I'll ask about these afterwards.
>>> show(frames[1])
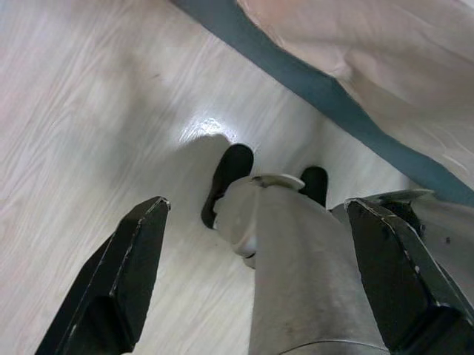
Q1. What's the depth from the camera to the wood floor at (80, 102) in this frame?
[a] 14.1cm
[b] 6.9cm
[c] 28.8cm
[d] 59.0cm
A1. d

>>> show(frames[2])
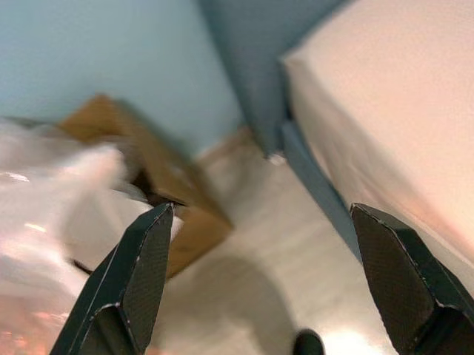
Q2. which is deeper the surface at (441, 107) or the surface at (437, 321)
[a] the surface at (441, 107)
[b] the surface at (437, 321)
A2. a

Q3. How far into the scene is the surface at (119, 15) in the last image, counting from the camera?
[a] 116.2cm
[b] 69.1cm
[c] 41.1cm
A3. c

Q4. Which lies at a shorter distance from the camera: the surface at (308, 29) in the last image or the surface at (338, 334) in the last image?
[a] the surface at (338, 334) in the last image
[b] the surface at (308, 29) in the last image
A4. b

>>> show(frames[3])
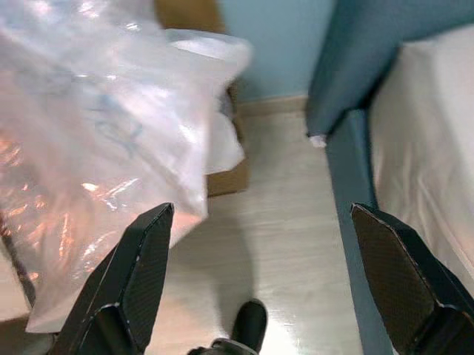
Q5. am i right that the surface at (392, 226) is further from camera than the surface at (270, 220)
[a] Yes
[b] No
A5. b

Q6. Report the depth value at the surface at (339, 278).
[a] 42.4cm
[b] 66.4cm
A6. b

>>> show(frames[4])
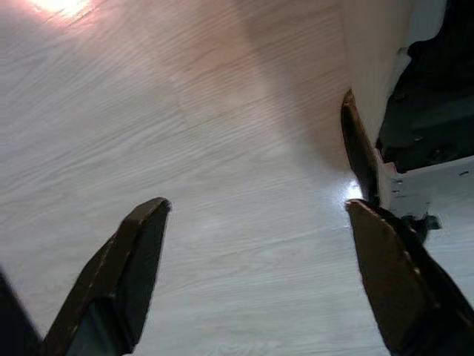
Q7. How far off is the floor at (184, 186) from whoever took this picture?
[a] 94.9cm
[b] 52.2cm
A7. b

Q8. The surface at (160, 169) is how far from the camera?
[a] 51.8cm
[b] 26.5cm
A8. a

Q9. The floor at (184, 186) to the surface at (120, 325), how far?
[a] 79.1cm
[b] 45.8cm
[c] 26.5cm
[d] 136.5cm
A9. b

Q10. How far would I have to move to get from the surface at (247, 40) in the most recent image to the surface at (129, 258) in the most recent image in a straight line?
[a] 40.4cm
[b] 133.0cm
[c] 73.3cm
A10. a

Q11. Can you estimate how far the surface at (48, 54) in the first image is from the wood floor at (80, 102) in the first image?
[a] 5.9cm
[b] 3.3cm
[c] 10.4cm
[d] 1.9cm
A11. c

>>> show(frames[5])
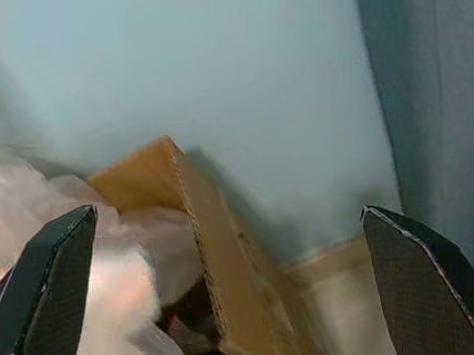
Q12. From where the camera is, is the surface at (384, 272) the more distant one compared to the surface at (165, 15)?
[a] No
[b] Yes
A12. a

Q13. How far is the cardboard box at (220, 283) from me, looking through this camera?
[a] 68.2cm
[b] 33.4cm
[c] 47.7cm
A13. b

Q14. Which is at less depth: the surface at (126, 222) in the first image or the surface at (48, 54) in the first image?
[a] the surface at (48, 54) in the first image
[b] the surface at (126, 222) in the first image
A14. b

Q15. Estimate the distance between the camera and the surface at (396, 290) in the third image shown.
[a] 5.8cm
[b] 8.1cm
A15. b

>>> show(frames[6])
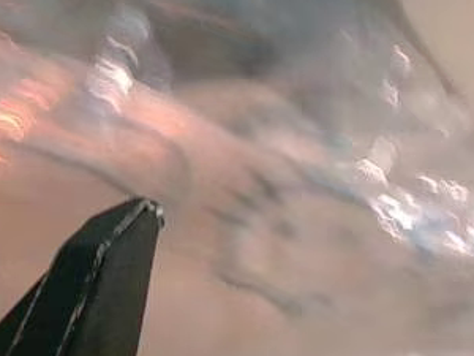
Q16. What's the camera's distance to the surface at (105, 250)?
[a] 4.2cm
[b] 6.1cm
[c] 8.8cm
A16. c

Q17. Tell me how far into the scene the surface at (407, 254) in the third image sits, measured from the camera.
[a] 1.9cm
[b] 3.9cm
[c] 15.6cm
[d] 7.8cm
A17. d

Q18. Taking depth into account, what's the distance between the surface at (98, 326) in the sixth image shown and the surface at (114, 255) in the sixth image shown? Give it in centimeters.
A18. 1.0cm

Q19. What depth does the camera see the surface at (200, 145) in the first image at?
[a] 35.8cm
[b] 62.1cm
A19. b

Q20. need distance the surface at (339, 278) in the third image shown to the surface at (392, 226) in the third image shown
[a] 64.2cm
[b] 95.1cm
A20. a

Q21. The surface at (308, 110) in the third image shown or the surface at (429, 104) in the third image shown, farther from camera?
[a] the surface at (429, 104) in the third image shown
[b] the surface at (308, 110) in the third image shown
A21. b

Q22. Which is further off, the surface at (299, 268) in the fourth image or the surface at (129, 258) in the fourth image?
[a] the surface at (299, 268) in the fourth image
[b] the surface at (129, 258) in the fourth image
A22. a

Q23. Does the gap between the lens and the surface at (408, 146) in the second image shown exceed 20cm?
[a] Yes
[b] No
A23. a

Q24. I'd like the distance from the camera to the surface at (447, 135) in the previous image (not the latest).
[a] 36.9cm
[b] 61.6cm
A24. a

